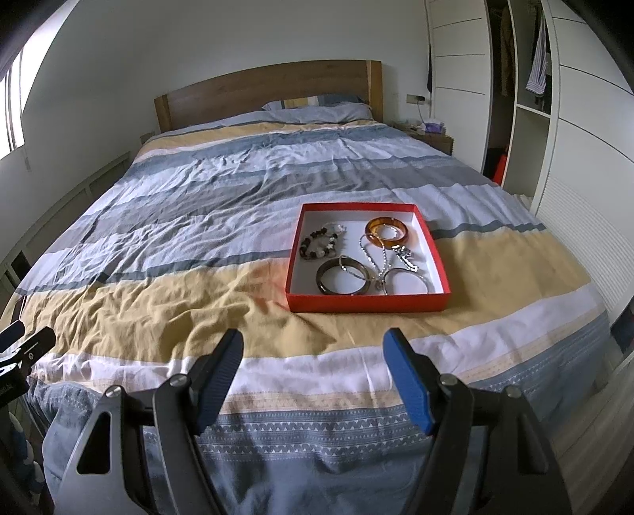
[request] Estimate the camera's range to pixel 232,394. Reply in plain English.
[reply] Estimated at 0.21 m.
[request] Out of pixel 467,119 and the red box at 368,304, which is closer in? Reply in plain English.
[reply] The red box at 368,304, it seems.
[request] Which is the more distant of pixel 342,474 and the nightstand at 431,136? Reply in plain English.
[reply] The nightstand at 431,136, by depth.
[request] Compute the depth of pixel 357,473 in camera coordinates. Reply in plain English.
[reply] Roughly 0.15 m from the viewpoint.
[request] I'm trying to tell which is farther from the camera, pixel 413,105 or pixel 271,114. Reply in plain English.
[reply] Farther: pixel 413,105
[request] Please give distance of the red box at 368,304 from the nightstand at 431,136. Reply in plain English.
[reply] Just about 1.81 m.
